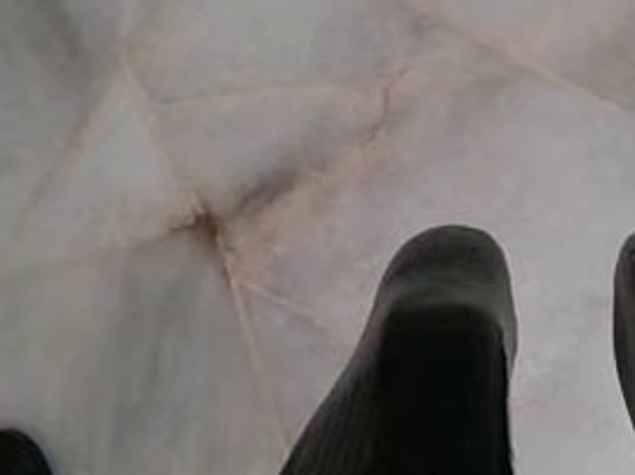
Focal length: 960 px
Q: Depth reading at the spot at pixel 431,128 in inches? Return JSON.
A: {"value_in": 27.4}
Q: Depth reading at the spot at pixel 116,224 in inches? Return JSON.
A: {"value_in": 28.6}
Q: Depth reading at the spot at pixel 38,266 in inches? Return JSON.
A: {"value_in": 28.9}
